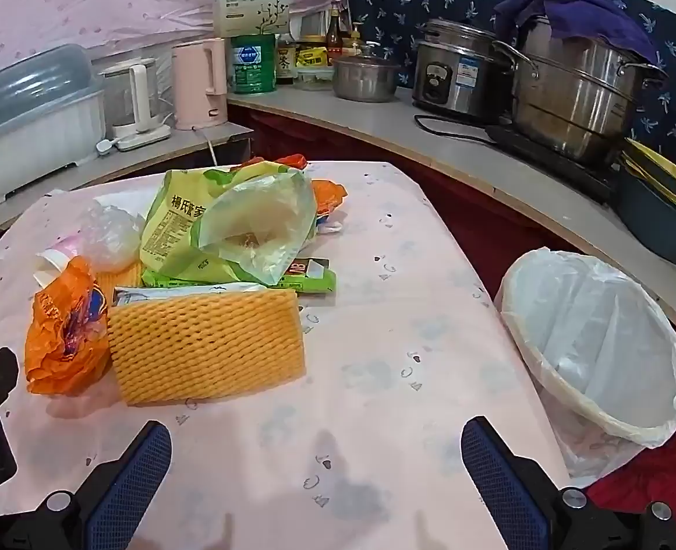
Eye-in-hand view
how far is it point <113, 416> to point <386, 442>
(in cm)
18.7 centimetres.
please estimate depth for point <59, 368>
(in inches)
7.4 inches.
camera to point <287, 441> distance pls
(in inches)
8.0 inches.
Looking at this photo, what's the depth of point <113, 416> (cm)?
20.1 centimetres.
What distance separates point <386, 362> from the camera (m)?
0.257 metres.
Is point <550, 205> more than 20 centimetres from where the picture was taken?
Yes.
